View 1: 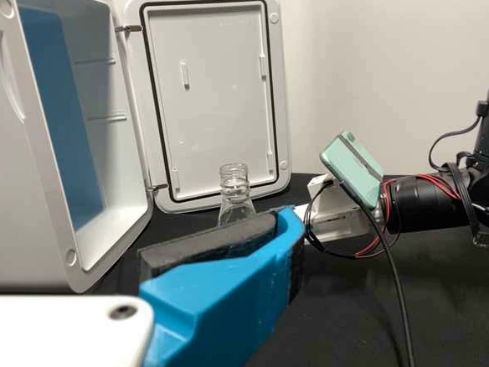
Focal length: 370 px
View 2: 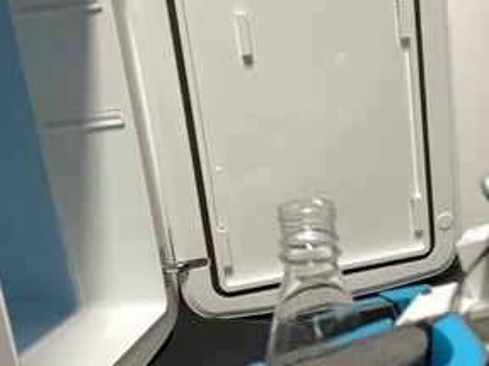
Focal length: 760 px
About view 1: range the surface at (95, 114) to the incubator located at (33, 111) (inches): 9
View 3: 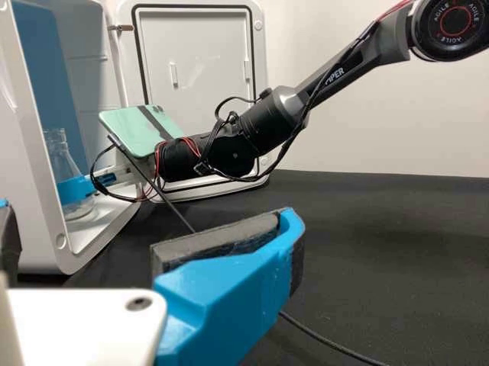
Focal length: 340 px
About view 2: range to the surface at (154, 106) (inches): 25
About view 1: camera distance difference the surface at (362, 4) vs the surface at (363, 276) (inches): 11
